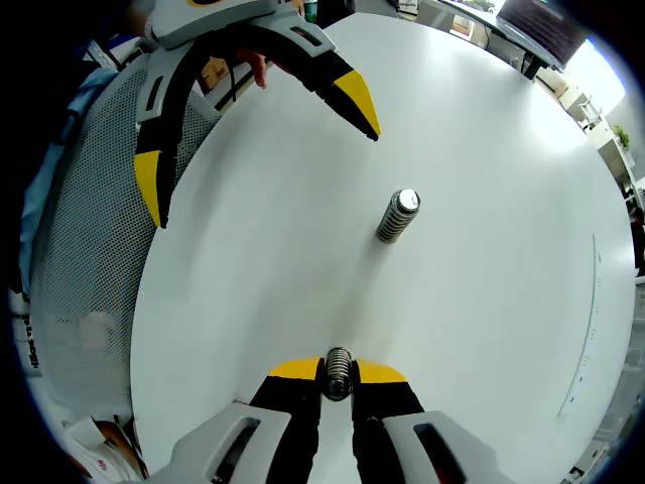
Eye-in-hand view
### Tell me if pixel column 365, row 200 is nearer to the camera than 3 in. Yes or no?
no

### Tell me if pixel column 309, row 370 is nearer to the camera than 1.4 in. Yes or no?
no

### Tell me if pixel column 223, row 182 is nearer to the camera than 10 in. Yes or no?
yes

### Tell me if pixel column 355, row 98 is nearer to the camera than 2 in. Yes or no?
no

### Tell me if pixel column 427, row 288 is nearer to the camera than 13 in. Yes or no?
yes

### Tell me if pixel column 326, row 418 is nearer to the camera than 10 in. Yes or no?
yes

